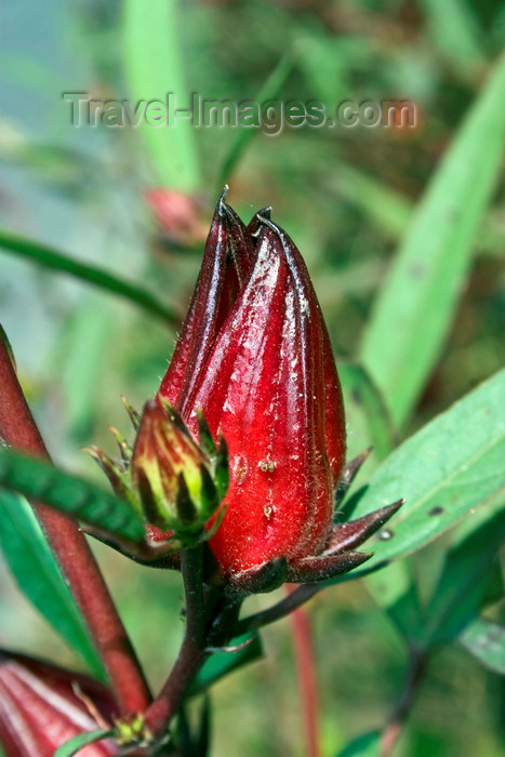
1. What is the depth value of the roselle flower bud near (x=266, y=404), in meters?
roughly 0.134 m
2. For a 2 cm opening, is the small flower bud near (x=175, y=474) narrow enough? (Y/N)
Y
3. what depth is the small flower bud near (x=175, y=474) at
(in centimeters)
roughly 12.5 cm
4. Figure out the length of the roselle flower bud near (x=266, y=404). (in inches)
roughly 1.6 in
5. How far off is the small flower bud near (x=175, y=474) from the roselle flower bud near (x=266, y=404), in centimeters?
roughly 1.4 cm
